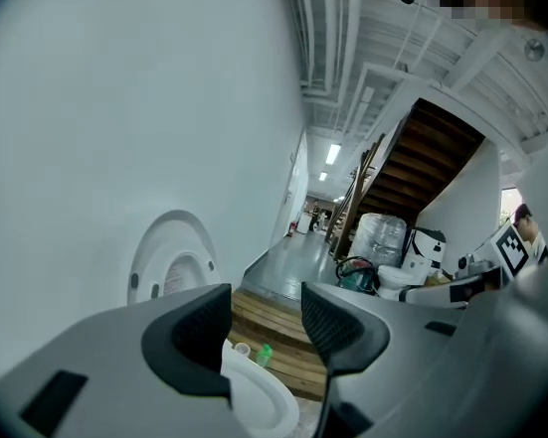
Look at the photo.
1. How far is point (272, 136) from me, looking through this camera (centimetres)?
107.1 cm
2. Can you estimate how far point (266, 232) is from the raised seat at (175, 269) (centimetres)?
137.4 cm
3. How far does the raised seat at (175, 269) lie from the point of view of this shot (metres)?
0.422 m
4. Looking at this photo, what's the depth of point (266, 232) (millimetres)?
1778 mm
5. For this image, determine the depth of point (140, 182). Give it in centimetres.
29.8 cm
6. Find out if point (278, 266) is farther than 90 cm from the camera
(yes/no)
yes
